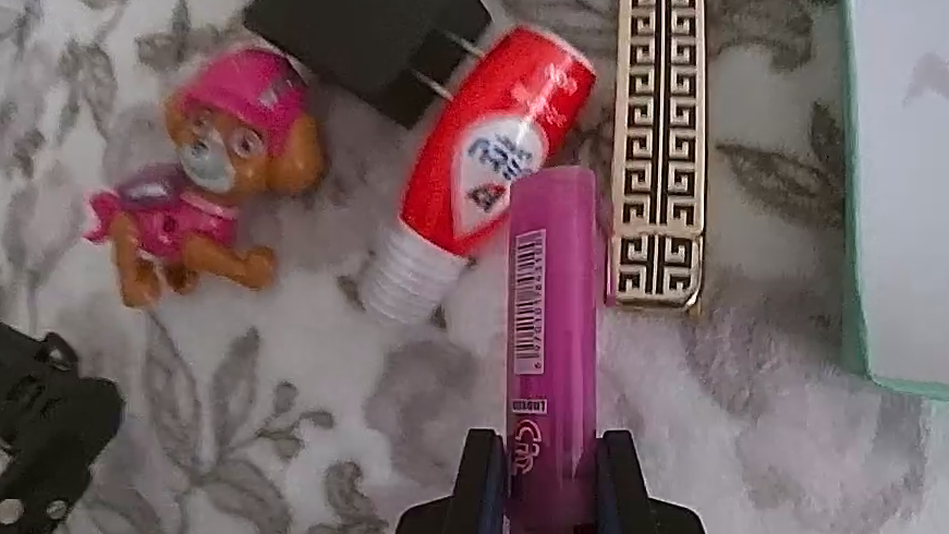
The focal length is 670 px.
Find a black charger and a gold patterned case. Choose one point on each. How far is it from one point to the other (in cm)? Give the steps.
Black charger: pixel (366, 16), depth ≈ 14.8 cm
Gold patterned case: pixel (660, 137), depth ≈ 13.8 cm
Gap across the image ≈ 7.4 cm
Depth gap = 14.8 − 13.8 = 1.0 cm
Total distance = √(gap across the image² + depth gap²) = √(7.4² + 1.0²) = 7.5 cm
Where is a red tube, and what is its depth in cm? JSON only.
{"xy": [489, 158], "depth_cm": 14.1}
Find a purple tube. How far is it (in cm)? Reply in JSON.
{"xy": [551, 312], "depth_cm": 11.8}
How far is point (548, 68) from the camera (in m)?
0.138
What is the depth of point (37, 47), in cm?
23.5
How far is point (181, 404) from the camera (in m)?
0.183
